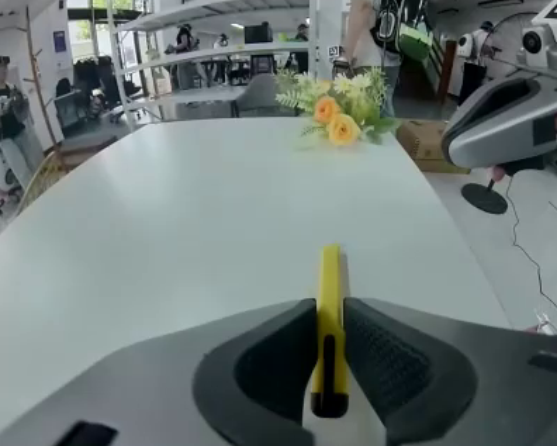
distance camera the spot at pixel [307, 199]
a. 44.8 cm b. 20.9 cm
b
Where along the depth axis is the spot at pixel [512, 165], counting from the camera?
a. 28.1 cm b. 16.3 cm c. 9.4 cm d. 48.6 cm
c
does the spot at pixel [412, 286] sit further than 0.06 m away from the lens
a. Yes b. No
a
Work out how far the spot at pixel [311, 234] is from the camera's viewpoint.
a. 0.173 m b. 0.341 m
a
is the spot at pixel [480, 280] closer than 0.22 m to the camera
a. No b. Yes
b
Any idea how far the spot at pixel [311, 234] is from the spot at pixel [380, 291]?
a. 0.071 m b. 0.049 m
a
